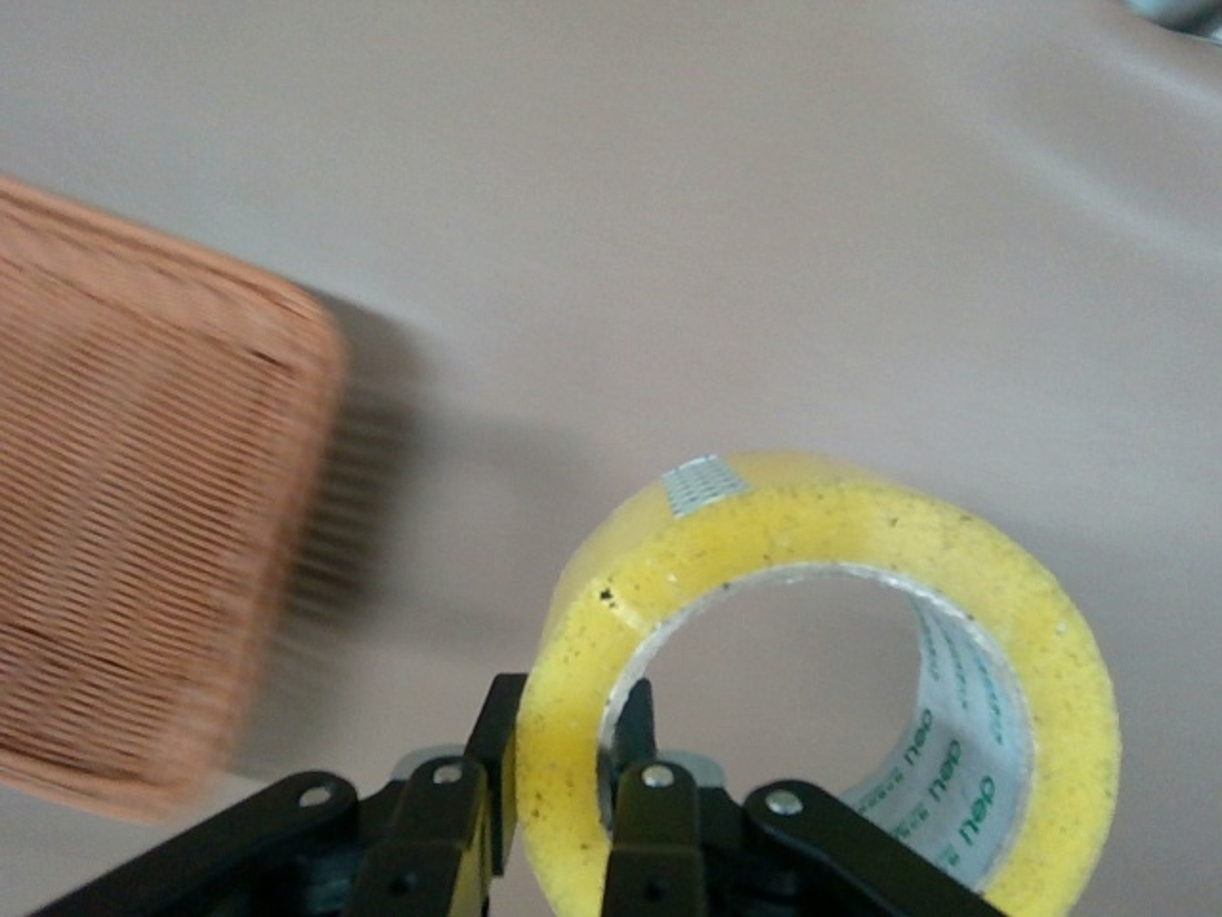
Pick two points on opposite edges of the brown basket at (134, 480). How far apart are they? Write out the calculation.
True span ≈ 24.6 cm
Edges: (173, 237), (173, 812)
Apparent span = 812 − 237 = 575 px
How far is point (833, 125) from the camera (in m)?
0.359
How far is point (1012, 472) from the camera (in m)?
0.369
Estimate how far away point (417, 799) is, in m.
0.113
